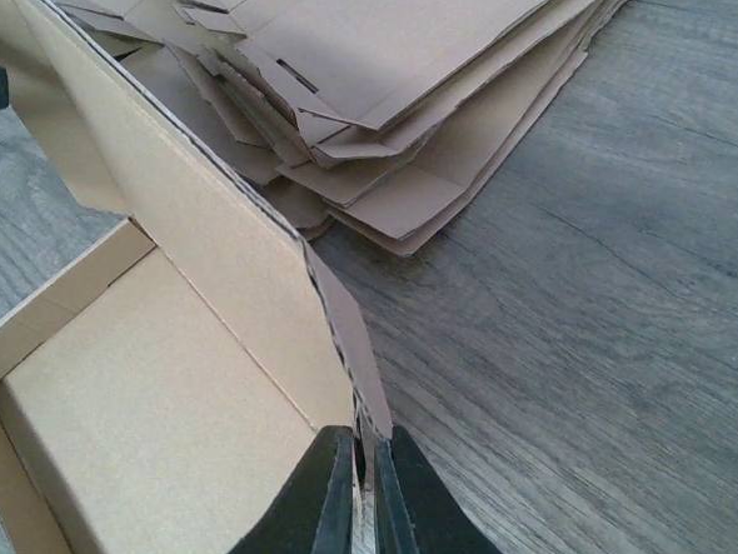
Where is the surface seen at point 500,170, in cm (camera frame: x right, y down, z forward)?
(7.7, -6.2, 28.7)

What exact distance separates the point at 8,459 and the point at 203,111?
0.236 metres

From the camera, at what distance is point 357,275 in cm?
27.3

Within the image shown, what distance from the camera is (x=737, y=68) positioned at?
290 millimetres

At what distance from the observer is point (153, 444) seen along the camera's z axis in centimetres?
24.8

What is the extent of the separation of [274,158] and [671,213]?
0.223 metres

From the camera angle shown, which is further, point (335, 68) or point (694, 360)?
point (335, 68)

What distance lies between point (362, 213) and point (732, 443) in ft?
0.642

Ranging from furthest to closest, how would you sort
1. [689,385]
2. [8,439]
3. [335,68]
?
[335,68] > [8,439] > [689,385]

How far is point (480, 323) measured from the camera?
0.250m

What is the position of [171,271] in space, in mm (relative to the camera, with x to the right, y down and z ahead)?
(-120, -3, 293)

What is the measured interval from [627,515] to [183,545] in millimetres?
197

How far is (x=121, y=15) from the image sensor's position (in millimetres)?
406

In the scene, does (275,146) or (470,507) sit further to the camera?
(275,146)

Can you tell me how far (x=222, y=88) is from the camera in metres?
0.333

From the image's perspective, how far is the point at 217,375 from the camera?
0.259 metres

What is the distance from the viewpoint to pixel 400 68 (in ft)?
1.013

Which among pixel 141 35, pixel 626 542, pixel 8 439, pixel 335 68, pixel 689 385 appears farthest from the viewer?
pixel 141 35

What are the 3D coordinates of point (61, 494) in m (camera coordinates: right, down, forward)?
(-0.158, 0.112, 0.243)

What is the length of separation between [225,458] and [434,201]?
17.1cm

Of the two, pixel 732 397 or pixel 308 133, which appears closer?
pixel 732 397

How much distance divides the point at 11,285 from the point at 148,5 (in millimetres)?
258

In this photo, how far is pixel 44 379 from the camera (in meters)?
0.275
